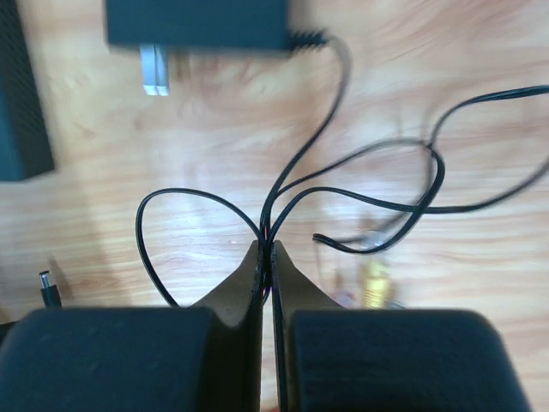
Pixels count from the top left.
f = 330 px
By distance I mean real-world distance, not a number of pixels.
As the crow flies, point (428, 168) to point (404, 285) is 0.066m.
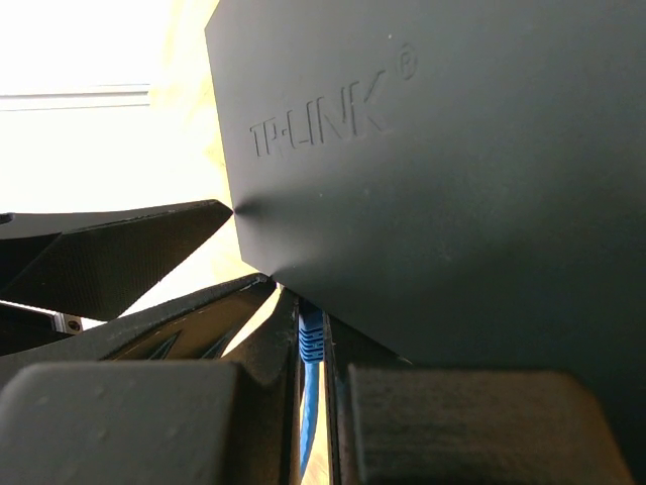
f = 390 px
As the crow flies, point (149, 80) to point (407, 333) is 0.616m.
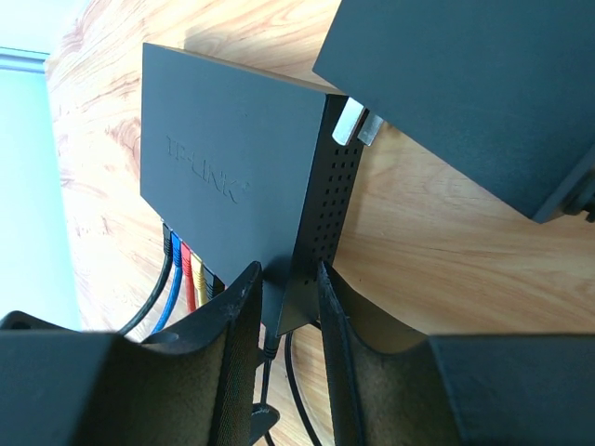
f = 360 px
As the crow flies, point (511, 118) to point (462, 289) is 0.061m.
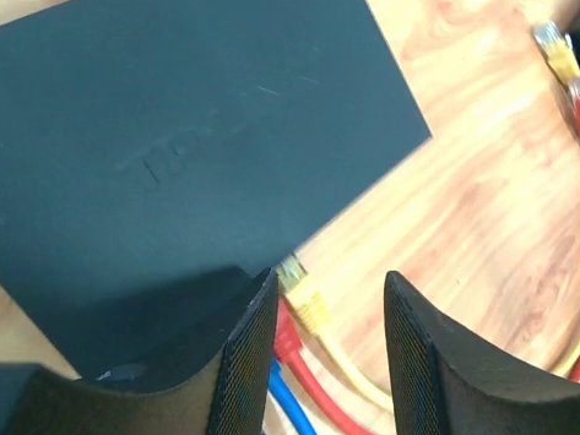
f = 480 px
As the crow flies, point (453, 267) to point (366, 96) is 0.106m.
